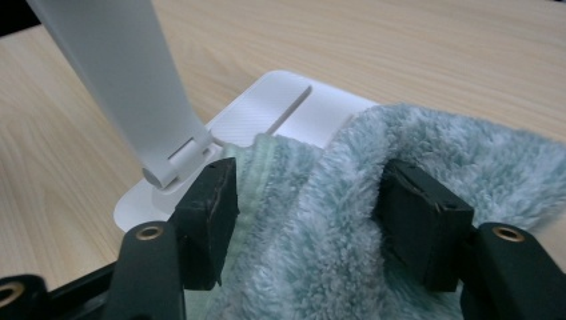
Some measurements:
Query: How far does the point at (289, 130) lie from the point of view of this shot? Answer in a sentence.
Result: From the viewpoint of this photo, the point at (289, 130) is 7.7 in away.
Query: If you stretched a string from the point at (285, 32) straight to the point at (15, 138), how long would it be? Answer in a sentence.
Result: Measured point to point, the point at (285, 32) and the point at (15, 138) are 10.6 in apart.
Query: What's the camera's distance to the point at (35, 38)? Answer in a sentence.
Result: The camera is separated from the point at (35, 38) by 14.0 in.
Query: Which sits further from the lens, the point at (258, 34) or the point at (335, 214)? Answer in a sentence.
Result: Of the point at (335, 214) and the point at (258, 34), the one sitting further away is the point at (258, 34).
Query: If you stretched a string from the point at (258, 34) straight to the point at (289, 130), how long would it be? Answer in a sentence.
Result: The point at (258, 34) and the point at (289, 130) are 7.4 in apart.
Query: The point at (383, 135) and the point at (335, 214): distance? Answer in a sentence.
Result: The actual distance between the point at (383, 135) and the point at (335, 214) is close to 1.3 in.
Query: Distance from camera: which is greater, the point at (15, 138) or the point at (383, 135)? Answer in a sentence.
Result: Seen from the camera, of the point at (15, 138) and the point at (383, 135) the further one is the point at (15, 138).
